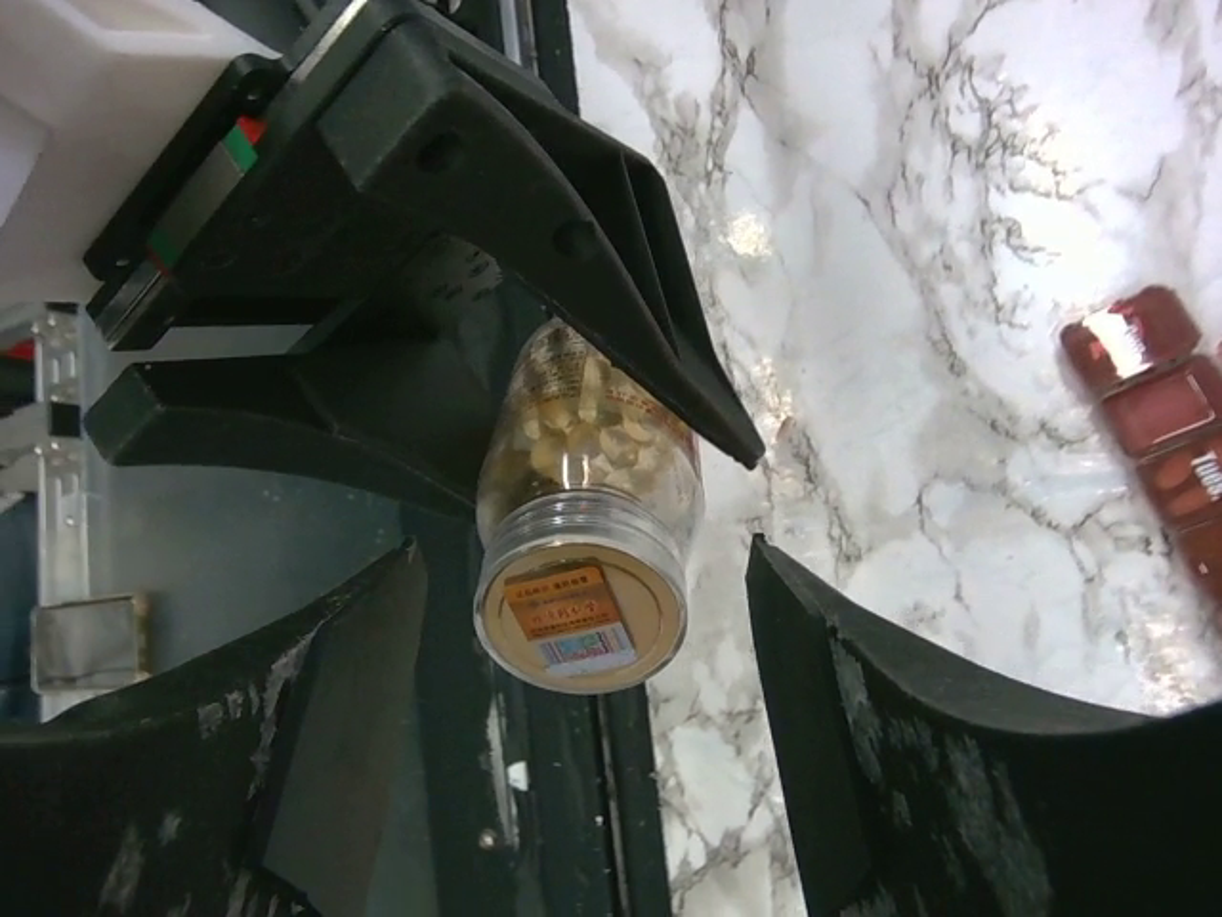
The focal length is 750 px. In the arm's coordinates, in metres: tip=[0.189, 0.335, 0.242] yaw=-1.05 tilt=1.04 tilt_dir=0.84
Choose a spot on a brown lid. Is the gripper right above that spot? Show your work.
Brown lid: pixel (579, 619)
Spot straight below the gripper: (585, 561)
Error right in the image ~ 0.005 m
Error up in the image ~ -0.010 m
Image right, in the arm's axes = (cos(yaw), sin(yaw)) = (cos(-1.05), sin(-1.05)) = (0.498, -0.867)
Image up, in the arm's axes = (-sin(yaw), cos(yaw)) = (0.867, 0.498)
Move = error right * image right + error up * image up = 0.005 * (0.498, -0.867) + (-0.010) * (0.867, 0.498) = (-0.006, -0.009) m
New position = tip + move = (0.189, 0.335) + (-0.006, -0.009) = (0.183, 0.326) m
Distance to move = sqrt((-0.006)**2 + (-0.009)**2) = 0.011 m
Lined up (within 0.02 m)? 0.011 < 0.02, so yes
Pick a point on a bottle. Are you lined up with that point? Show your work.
Bottle: pixel (592, 491)
Spot straight below the gripper: (585, 561)
Error right in the image ~ 0.007 m
Error up in the image ~ 0.014 m
Image right, in the arm's axes = (cos(yaw), sin(yaw)) = (cos(-1.05), sin(-1.05)) = (0.498, -0.867)
Image up, in the arm's axes = (-sin(yaw), cos(yaw)) = (0.867, 0.498)
Move = error right * image right + error up * image up = 0.007 * (0.498, -0.867) + 0.014 * (0.867, 0.498) = (0.016, 0.001) m
New position = tip + move = (0.189, 0.335) + (0.016, 0.001) = (0.205, 0.336) m
Distance to move = sqrt(0.016**2 + 0.001**2) = 0.016 m
Lined up (within 0.02 m)? 0.016 < 0.02, so yes
